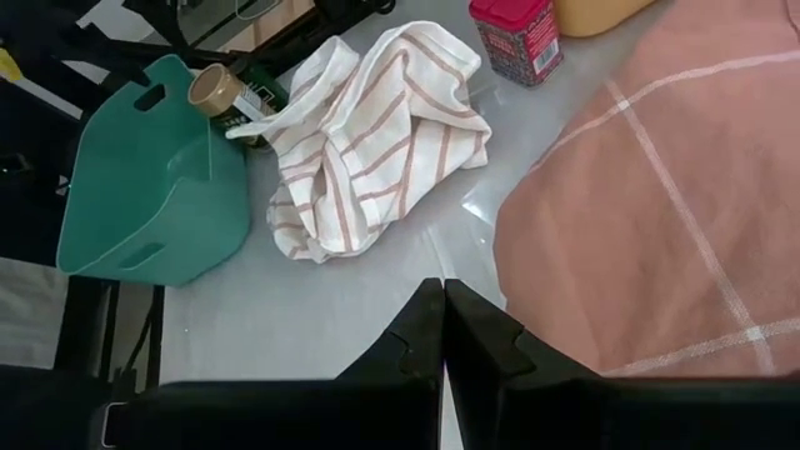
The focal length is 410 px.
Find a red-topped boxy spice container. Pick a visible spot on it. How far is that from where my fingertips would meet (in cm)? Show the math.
Where the fingertips would meet: at (446, 294), depth ≈ 10.9 cm
Red-topped boxy spice container: at (518, 29), depth ≈ 33.6 cm
Forward = object depth − fingertip depth = 33.6 − 10.9 = 22.7 cm
Right of the fingertips ≈ 8.2 cm
Down from the fingertips ≈ -18.2 cm
Distance = √(forward² + right² + down²) = √(22.7² + 8.2² + (-18.2)²) = 30.2 cm
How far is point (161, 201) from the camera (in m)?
0.59
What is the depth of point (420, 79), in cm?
36.5
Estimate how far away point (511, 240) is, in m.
0.30
